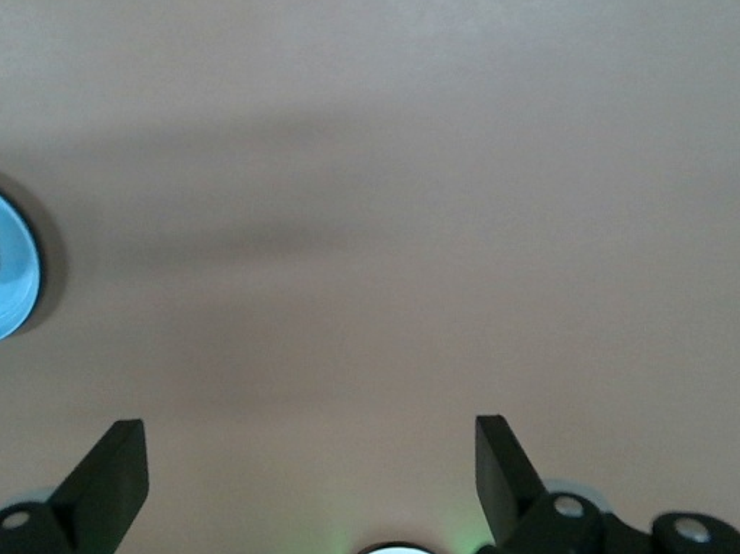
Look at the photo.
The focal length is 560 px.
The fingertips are 39.9cm off the table.
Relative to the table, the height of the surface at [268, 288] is 0.0cm.
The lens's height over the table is 53.8cm.
